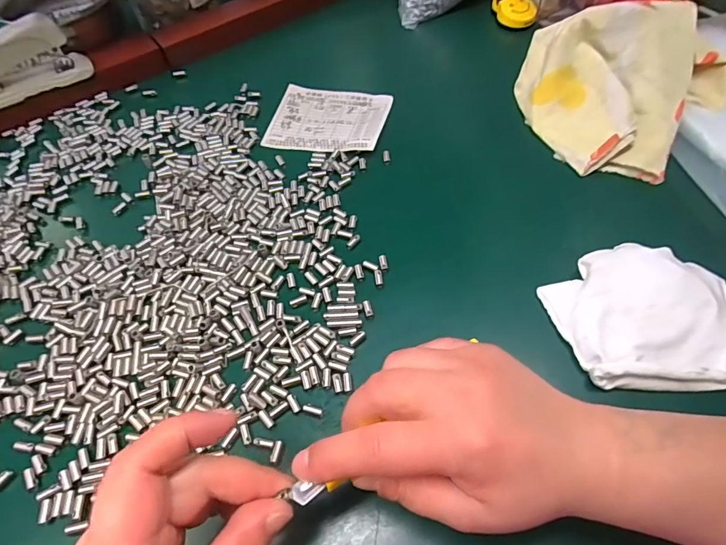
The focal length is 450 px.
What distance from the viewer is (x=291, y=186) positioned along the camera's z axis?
0.39 m

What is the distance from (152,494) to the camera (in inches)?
6.63

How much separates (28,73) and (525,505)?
54.1cm

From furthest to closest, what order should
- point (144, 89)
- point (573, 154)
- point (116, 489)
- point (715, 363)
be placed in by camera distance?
point (144, 89) > point (573, 154) > point (715, 363) > point (116, 489)

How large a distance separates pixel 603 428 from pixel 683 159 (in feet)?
0.96

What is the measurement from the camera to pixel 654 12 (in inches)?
15.16

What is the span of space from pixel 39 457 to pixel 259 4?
1.752 ft

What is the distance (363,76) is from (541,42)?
0.811ft

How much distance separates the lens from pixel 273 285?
335 millimetres

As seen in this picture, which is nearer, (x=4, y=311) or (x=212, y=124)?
(x=4, y=311)

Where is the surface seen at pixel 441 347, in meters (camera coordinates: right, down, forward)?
(0.040, 0.038, 0.231)

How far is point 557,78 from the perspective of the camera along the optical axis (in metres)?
0.41

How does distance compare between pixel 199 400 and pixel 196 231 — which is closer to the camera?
pixel 199 400

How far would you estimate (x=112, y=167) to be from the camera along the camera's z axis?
41.4 centimetres

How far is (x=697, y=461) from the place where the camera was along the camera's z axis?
0.20 meters

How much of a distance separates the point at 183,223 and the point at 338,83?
338 millimetres

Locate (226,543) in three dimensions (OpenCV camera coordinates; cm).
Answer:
(-5.5, 10.9, 18.4)

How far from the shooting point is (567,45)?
408 millimetres

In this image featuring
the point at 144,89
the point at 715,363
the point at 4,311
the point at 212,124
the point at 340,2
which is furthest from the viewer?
the point at 340,2

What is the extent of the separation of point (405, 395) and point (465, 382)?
0.03 m

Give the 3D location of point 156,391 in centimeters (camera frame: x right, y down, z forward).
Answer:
(-13.3, 7.6, 29.5)

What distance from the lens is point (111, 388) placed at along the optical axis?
29.8 centimetres

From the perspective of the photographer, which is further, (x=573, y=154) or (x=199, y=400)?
(x=573, y=154)
